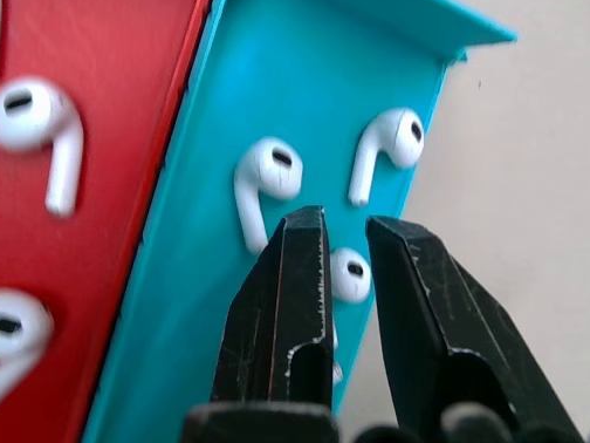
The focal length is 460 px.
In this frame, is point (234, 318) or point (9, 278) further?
point (9, 278)

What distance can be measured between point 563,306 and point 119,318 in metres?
0.154

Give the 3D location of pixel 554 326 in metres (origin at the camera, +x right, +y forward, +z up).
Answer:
(0.097, 0.170, -0.039)

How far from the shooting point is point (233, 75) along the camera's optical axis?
11.7 centimetres

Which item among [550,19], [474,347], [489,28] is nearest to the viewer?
[474,347]

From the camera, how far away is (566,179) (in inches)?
6.39

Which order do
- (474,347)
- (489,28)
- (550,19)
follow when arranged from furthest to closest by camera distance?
(550,19)
(489,28)
(474,347)

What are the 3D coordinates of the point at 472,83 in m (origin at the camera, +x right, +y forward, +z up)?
(0.057, 0.145, 0.045)

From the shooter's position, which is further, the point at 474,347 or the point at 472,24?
the point at 472,24

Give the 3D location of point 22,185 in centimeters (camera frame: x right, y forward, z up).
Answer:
(-6.4, 11.1, 0.9)

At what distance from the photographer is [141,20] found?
11.2 centimetres

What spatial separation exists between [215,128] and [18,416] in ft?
0.278

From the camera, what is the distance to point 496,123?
0.150 m

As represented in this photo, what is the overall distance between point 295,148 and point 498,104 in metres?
0.074

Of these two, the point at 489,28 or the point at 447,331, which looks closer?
the point at 447,331

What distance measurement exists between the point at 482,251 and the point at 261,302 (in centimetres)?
10.9

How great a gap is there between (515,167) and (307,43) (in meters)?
0.085

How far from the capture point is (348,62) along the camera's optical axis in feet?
0.414

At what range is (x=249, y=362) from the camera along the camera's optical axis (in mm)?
62

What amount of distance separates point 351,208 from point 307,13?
55 mm

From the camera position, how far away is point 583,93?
0.159 m

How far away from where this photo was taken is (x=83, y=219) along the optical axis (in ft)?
0.380

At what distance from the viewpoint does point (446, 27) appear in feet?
0.375
